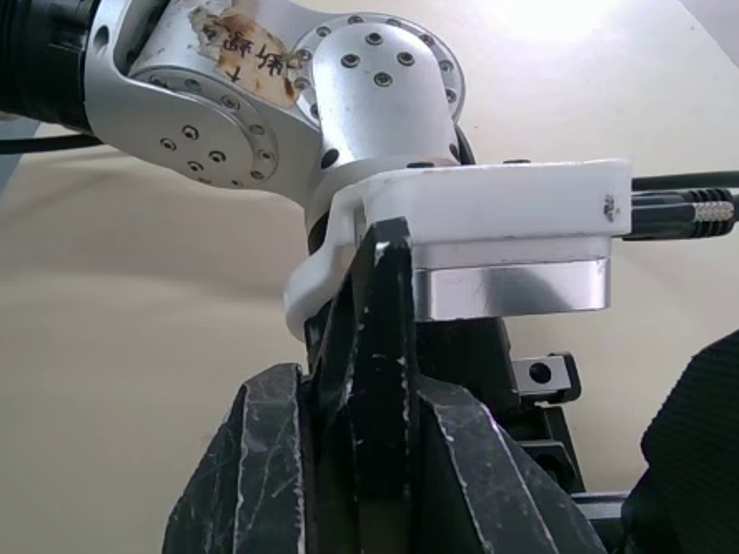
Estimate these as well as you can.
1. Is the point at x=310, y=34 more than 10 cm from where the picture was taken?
Yes
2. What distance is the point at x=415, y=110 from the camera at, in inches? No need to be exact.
7
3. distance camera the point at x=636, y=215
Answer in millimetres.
120
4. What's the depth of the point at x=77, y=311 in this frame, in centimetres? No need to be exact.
23
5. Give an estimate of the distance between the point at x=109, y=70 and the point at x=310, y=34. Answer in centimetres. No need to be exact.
6
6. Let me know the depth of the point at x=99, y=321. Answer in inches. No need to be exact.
9
